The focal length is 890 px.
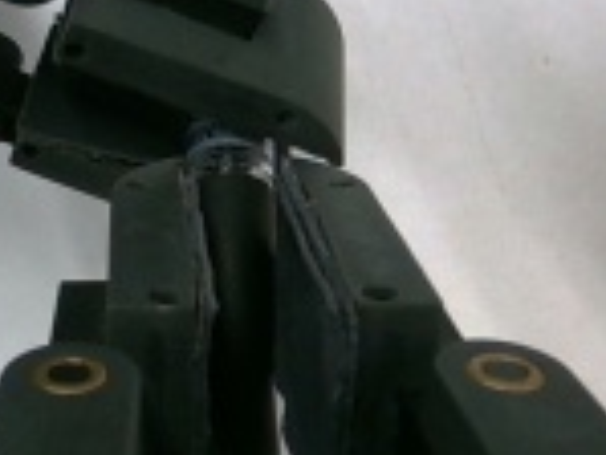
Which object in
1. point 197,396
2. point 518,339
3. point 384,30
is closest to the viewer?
point 197,396

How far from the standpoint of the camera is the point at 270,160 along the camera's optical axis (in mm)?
98

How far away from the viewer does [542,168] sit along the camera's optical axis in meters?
0.180

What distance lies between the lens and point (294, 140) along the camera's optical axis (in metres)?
0.098

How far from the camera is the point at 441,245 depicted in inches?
7.03

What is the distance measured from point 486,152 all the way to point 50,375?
0.129m

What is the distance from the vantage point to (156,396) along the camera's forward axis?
0.075 m

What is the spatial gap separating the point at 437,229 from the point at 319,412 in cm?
10.3

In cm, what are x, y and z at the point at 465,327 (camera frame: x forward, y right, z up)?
(17.4, 2.9, -1.8)

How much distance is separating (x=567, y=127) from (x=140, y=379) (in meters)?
0.132

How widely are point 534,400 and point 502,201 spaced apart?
4.41 inches

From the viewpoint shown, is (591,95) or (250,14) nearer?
(250,14)

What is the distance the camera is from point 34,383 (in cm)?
6.7

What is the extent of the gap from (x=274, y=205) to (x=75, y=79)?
0.153ft

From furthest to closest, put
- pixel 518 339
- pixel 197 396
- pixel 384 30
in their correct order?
pixel 384 30
pixel 518 339
pixel 197 396

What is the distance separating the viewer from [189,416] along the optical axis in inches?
2.97

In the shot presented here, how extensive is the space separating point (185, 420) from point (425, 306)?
0.022 meters

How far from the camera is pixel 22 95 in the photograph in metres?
0.127

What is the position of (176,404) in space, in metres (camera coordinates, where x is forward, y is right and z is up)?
(0.075, -0.011, -0.015)

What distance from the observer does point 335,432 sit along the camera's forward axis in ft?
0.255

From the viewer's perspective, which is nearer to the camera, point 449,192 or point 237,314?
point 237,314

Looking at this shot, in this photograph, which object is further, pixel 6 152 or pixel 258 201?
pixel 6 152

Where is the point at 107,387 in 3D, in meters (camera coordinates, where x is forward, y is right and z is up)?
(0.067, -0.015, -0.012)
